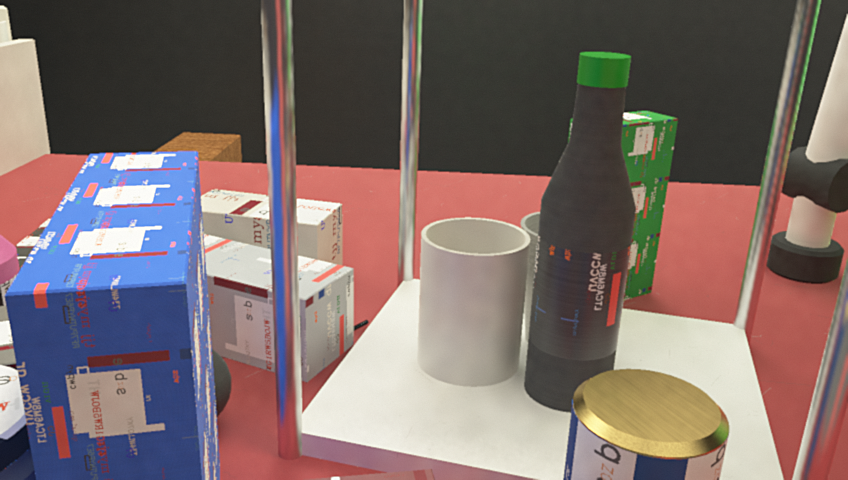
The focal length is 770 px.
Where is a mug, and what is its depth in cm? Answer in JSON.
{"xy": [471, 300], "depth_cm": 51.6}
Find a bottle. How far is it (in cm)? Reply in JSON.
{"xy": [583, 242], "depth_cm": 47.1}
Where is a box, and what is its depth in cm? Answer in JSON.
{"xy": [119, 327], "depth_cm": 24.8}
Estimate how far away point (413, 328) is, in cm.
61.9
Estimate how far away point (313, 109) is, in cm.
318.7
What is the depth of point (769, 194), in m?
0.60
